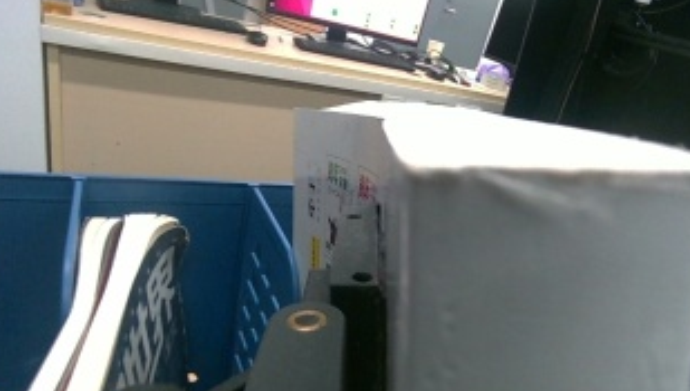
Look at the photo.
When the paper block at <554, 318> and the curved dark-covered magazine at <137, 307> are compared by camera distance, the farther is the curved dark-covered magazine.
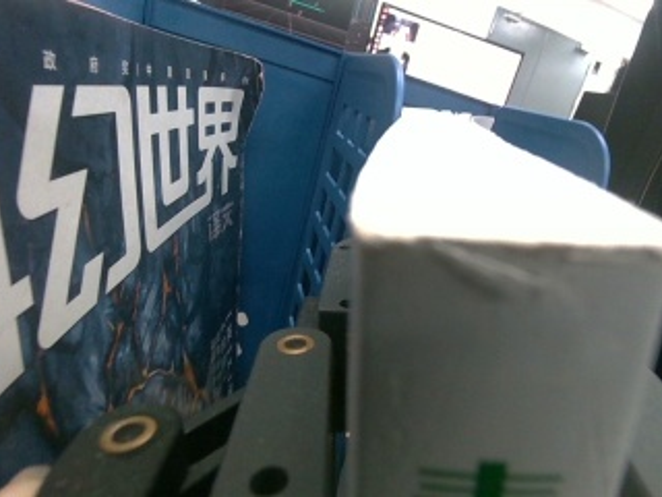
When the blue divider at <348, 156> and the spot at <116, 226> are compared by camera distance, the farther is the blue divider at <348, 156>.
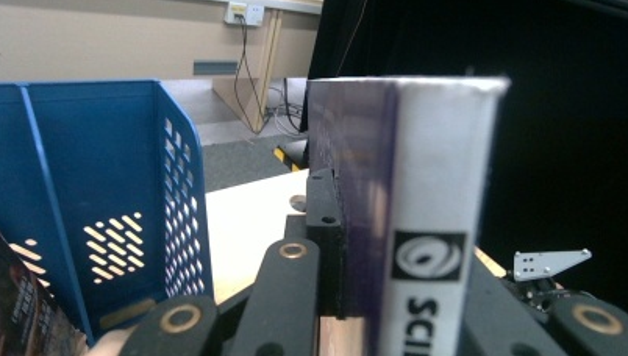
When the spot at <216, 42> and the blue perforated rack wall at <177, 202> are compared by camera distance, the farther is the spot at <216, 42>.
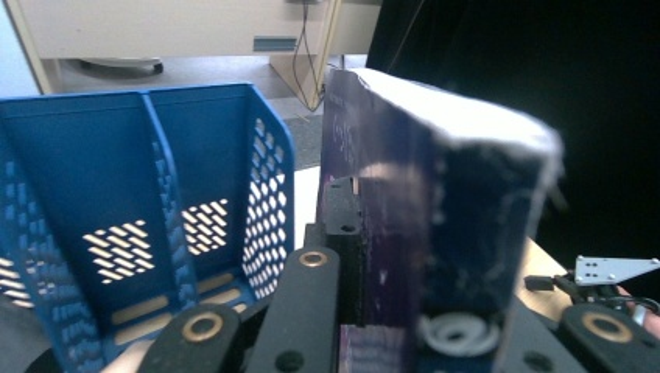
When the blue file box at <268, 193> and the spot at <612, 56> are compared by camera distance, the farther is the spot at <612, 56>.
